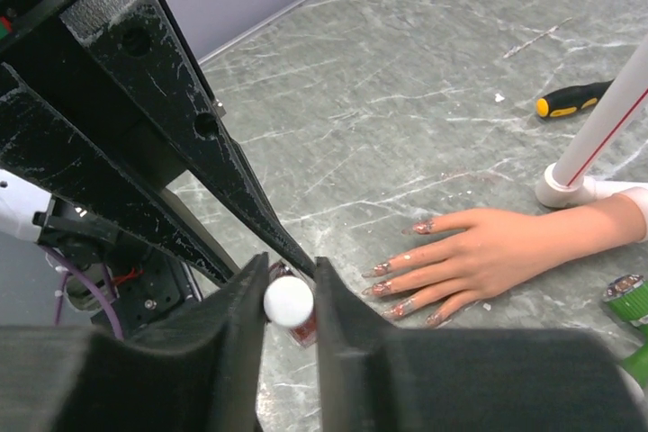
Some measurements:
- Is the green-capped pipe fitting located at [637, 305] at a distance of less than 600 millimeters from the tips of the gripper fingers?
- Yes
